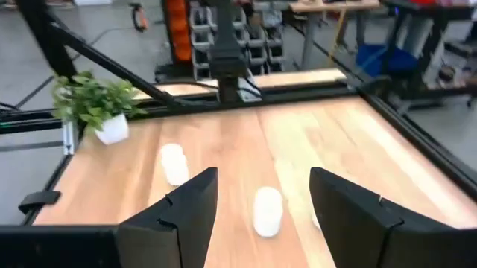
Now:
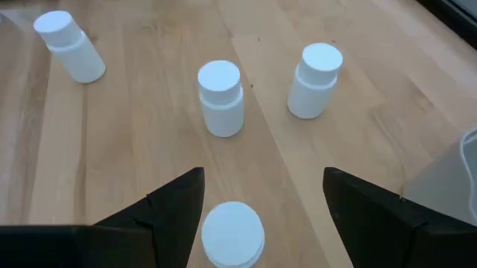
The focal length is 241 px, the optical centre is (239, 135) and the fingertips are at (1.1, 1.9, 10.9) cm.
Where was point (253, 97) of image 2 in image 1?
[288, 209]
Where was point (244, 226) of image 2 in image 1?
out of view
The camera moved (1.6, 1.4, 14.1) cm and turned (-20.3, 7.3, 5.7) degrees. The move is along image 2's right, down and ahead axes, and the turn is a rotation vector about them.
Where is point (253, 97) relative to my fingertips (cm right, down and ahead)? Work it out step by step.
Same point in image 1: (288, 209)
Lens distortion: small
With the camera's turn undone = (288, 209) rotated by (20.3, -7.3, -5.7) degrees = (258, 118)
Disparity in y = 118 − 97 = 21 px
Pixels from centre = 118 − 135 = -17 px
Depth = (focal length × move down − pixels from centre × move ahead) / disparity = (241 × 1.4 − (-17) × 14.1) / 21 = (337.4 − (-239.7)) / 21 = 577.1 / 21 = 27.5 cm
Right of the camera = (x − centre x) × depth / focal length = (253 − 239) × 27.5 / 241 = 1.6 cm
Down from the camera = (y − centre y) × depth / focal length = (97 − 135) × 27.5 / 241 = -4.3 cm
Offset = (right, down, depth) − fingertips = (1.6, -4.3, 27.5) − (1.1, 1.9, 10.9) = (0.5, -6.2, 16.6) cm
Would the fingertips close on that exact spot? no
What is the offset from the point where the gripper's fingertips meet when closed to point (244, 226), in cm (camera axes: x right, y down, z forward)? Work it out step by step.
Same point in image 1: out of view, so can't triangulate
Depth by eye ≈ 13.7 cm
Right of the camera = (x − centre x) × depth / focal length = (244 − 239) × 13.7 / 241 = 0.3 cm
Down from the camera = (y − centre y) × depth / focal length = (226 − 135) × 13.7 / 241 = 5.2 cm
Offset = (right, down, depth) − fingertips = (0.3, 5.2, 13.7) − (1.1, 1.9, 10.9) = (-0.8, 3.3, 2.8) cm
Would the fingertips close on that exact spot? no
